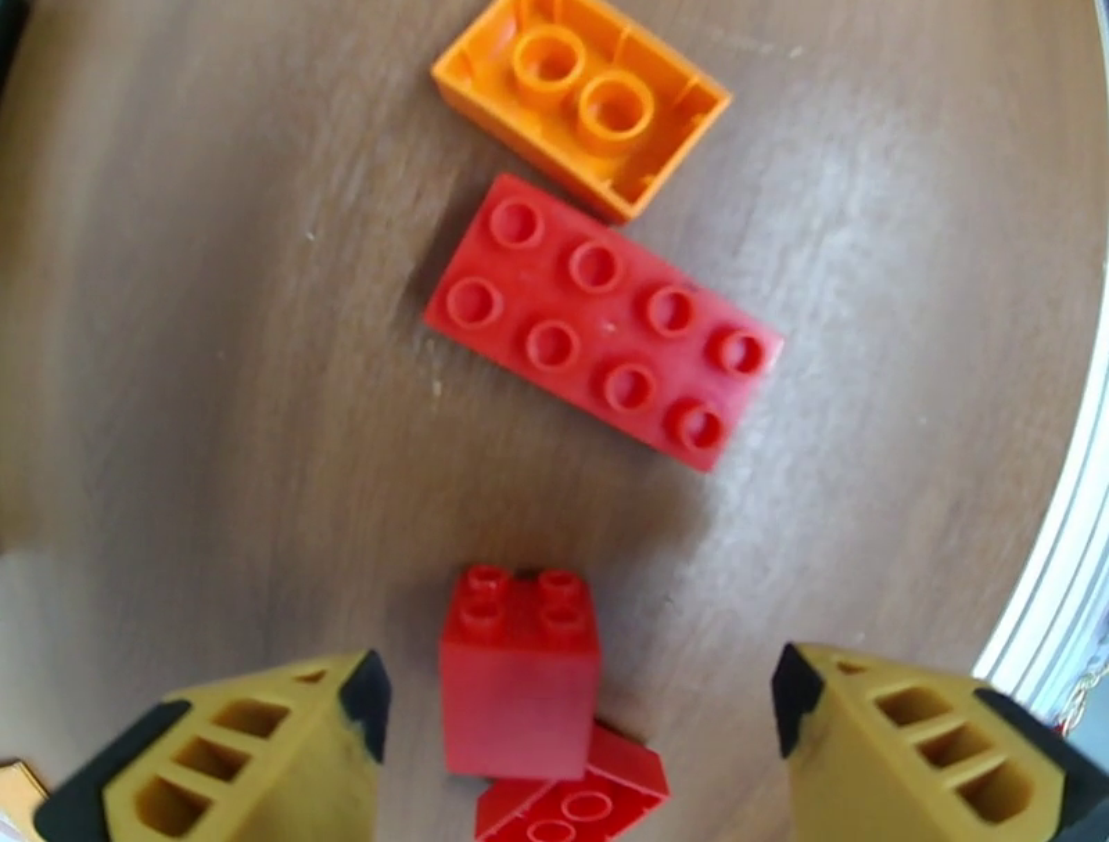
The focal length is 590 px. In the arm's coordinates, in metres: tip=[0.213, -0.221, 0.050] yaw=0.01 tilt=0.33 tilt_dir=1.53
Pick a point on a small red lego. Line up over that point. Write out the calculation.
Small red lego: pixel (520, 679)
Spot straight below the gripper: (576, 649)
Offset right in the image ≈ -0.011 m
Offset up in the image ≈ -0.006 m
Image right, in the arm's axes = (cos(yaw), sin(yaw)) = (cos(0.01), sin(0.01)) = (1.000, 0.010)
Image up, in the arm's axes = (-sin(yaw), cos(yaw)) = (-0.010, 1.000)
Move = offset right * image right + offset up * image up = -0.011 * (1.000, 0.010) + (-0.006) * (-0.010, 1.000) = (-0.011, -0.006) m
Target = tip + move = (0.213, -0.221) + (-0.011, -0.006) = (0.202, -0.227) m
Distance to move = sqrt((-0.011)^2 + (-0.006)^2) = 0.013 m
Lined up before moving (within 0.02 m)? 0.013 < 0.02, so yes
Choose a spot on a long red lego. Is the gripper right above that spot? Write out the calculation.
Long red lego: pixel (605, 339)
Spot straight below the gripper: (576, 649)
Offset right in the image ≈ 0.006 m
Offset up in the image ≈ 0.058 m
Image right, in the arm's axes = (cos(yaw), sin(yaw)) = (cos(0.01), sin(0.01)) = (1.000, 0.010)
Image up, in the arm's axes = (-sin(yaw), cos(yaw)) = (-0.010, 1.000)
Move = offset right * image right + offset up * image up = 0.006 * (1.000, 0.010) + 0.058 * (-0.010, 1.000) = (0.005, 0.058) m
Target = tip + move = (0.213, -0.221) + (0.005, 0.058) = (0.218, -0.163) m
Distance to move = sqrt(0.005^2 + 0.058^2) = 0.058 m
Lined up (within 0.02 m)? 0.058 >= 0.02, so no
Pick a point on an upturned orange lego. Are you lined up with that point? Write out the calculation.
Upturned orange lego: pixel (582, 99)
Spot straight below the gripper: (576, 649)
Offset right in the image ≈ 0.001 m
Offset up in the image ≈ 0.101 m
Image right, in the arm's axes = (cos(yaw), sin(yaw)) = (cos(0.01), sin(0.01)) = (1.000, 0.010)
Image up, in the arm's axes = (-sin(yaw), cos(yaw)) = (-0.010, 1.000)
Move = offset right * image right + offset up * image up = 0.001 * (1.000, 0.010) + 0.101 * (-0.010, 1.000) = (0.000, 0.101) m
Target = tip + move = (0.213, -0.221) + (0.000, 0.101) = (0.213, -0.120) m
Distance to move = sqrt(0.000^2 + 0.101^2) = 0.101 m
Lined up (within 0.02 m)? 0.101 >= 0.02, so no
